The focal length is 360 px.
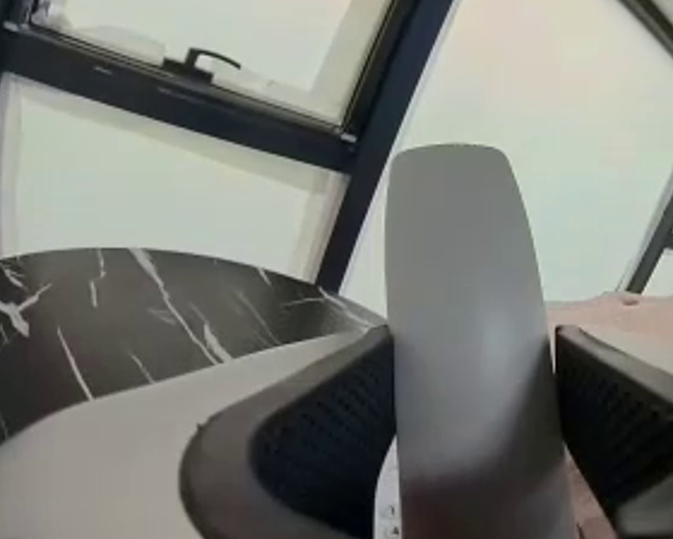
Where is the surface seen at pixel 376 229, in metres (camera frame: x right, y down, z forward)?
(0.113, -0.114, 1.090)

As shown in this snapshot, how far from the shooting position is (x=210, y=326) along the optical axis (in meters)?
0.54

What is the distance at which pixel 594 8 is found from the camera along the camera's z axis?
0.75 metres

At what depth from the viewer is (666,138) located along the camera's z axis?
108.6 centimetres

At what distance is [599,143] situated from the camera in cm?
104.6

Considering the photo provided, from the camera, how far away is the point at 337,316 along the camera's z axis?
0.64m

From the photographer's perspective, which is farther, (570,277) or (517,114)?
(570,277)

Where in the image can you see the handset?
(469, 328)

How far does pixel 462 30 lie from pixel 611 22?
2.027 ft

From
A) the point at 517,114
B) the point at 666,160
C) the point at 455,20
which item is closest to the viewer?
the point at 455,20

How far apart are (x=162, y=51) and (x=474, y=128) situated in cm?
84.8

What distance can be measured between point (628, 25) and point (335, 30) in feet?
3.50

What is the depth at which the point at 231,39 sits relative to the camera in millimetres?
762

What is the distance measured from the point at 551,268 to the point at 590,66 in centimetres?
83.5

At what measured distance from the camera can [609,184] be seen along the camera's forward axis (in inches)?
45.59

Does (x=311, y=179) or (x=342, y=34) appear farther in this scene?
(x=311, y=179)

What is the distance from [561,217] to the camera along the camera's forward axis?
119.9cm

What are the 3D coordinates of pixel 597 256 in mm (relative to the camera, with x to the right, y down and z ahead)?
(1136, 7, 1365)
